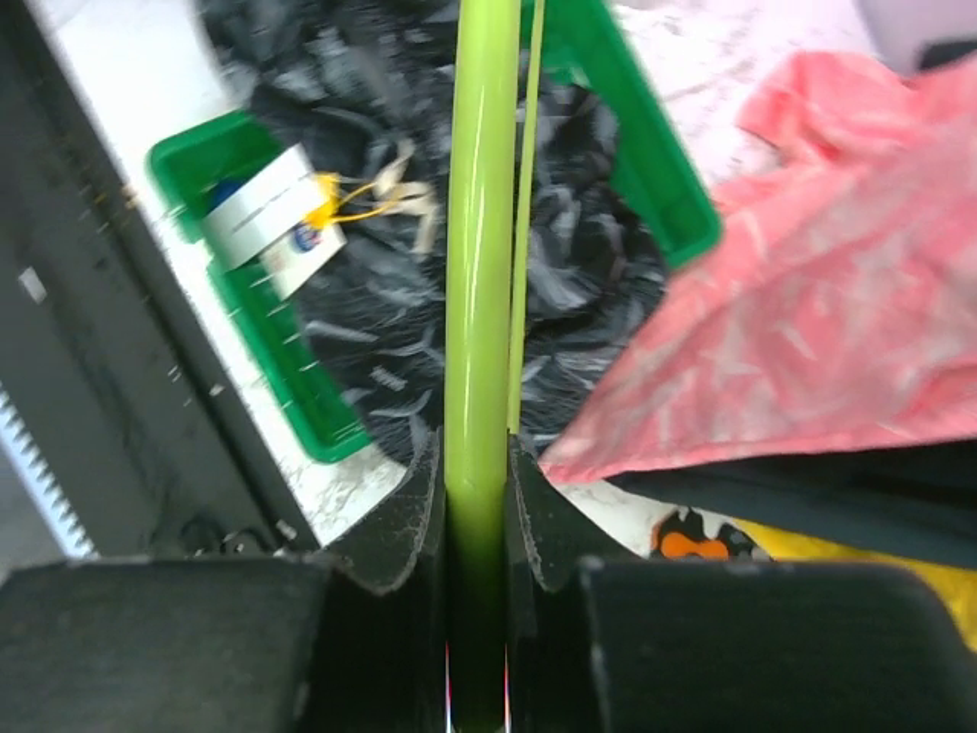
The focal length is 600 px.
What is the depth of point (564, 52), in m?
0.526
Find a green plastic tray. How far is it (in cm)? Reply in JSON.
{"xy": [585, 49], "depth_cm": 50.9}
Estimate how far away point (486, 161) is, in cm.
10.0
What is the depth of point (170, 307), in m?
0.456
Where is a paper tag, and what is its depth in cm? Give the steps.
Position in the image: (283, 194)
Endpoints: (244, 184), (284, 235)
Apparent size = √((284 − 244)² + (235 − 184)²) = 65 px
Real size ≈ 4.7 cm
Depth = focal length × real size / apparent size = 600 × 4.7 / 65 = 43.4 cm
